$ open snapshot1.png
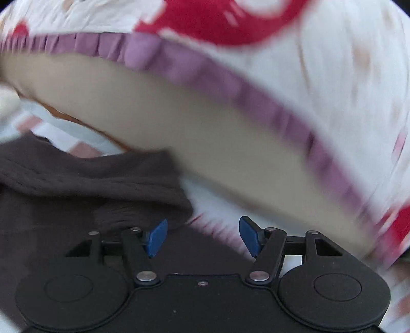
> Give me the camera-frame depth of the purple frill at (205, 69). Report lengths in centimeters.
22.2
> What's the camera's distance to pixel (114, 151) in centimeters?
38.1
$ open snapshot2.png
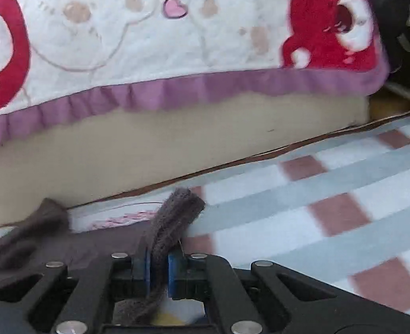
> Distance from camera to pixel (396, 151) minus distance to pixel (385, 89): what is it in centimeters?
-21.0
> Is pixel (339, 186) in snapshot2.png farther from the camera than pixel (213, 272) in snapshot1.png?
yes
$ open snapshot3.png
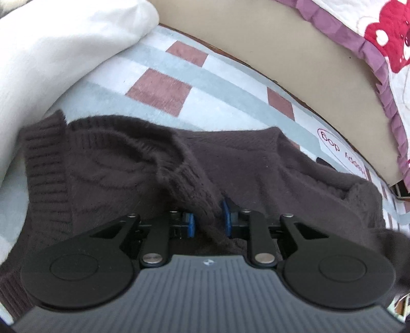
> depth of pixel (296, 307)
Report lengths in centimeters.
4.1
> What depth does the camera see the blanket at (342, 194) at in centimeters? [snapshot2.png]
40.0
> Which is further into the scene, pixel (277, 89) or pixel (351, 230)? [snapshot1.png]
pixel (351, 230)
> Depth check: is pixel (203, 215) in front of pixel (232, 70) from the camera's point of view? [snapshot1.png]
no
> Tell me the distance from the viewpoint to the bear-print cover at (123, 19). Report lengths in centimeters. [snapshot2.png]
41.9
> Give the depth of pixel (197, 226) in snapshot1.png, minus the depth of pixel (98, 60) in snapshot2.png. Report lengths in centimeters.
-11.5
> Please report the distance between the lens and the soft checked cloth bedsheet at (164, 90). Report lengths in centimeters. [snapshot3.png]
22.6
